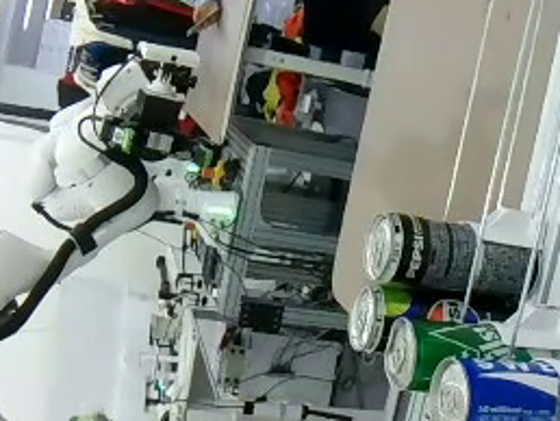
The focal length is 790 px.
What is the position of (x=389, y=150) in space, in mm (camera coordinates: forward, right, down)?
(1015, 141, -77)

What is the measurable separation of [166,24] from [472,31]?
135.50 inches

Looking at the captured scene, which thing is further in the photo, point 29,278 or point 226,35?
point 226,35

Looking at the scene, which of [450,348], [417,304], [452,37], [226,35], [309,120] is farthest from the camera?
[309,120]

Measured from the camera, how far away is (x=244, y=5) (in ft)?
8.08

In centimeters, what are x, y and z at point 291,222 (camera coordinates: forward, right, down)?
(302.8, 4.4, 4.6)

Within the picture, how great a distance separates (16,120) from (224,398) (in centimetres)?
211.3

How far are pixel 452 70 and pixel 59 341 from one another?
7.775 feet

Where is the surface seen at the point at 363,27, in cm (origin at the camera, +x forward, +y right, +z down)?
(276.9, 29.1, -65.8)

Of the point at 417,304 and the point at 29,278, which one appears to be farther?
the point at 29,278

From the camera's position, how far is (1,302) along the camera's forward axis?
100.9 centimetres

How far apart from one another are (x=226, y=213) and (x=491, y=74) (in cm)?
197.7

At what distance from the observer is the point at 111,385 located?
2.91 m

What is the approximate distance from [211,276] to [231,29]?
94.3cm

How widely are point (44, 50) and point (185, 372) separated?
5.25 meters

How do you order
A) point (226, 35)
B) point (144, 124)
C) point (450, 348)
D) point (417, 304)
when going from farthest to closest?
point (226, 35)
point (144, 124)
point (417, 304)
point (450, 348)

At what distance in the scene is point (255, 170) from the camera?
263.7 cm

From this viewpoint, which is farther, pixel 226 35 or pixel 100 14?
pixel 100 14

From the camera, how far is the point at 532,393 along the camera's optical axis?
1.510 ft

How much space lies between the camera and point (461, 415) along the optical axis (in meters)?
0.46

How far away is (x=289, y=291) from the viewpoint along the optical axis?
3060 millimetres

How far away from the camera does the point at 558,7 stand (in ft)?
2.17

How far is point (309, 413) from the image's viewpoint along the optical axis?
312.8cm
